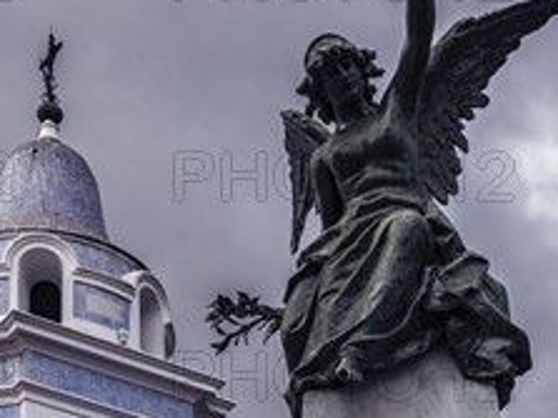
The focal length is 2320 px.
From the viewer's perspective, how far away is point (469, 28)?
8.35 metres

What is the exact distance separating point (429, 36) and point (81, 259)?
25.1 m

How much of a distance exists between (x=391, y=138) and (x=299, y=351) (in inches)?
32.3

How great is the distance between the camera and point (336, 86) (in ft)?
26.6

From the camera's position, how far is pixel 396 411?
760 centimetres

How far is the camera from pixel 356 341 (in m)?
7.54

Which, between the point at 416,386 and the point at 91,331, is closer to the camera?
the point at 416,386

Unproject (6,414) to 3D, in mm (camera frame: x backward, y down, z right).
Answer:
(-30999, 2727, -3617)

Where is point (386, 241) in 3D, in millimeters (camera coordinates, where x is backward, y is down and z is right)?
(-7699, 108, 358)

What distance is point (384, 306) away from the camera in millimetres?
7583

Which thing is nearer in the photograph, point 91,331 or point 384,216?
point 384,216

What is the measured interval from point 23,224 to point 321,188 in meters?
25.4

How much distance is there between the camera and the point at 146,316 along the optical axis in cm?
3369

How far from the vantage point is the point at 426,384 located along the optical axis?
765 centimetres

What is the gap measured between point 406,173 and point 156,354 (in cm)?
2579

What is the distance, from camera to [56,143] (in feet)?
114

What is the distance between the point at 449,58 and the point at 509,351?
1.20 meters

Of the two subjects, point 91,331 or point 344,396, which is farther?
point 91,331

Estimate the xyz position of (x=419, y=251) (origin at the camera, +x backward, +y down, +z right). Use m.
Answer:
(-7.69, 0.14, 0.47)

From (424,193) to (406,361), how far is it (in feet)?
2.37

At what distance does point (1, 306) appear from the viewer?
106 ft
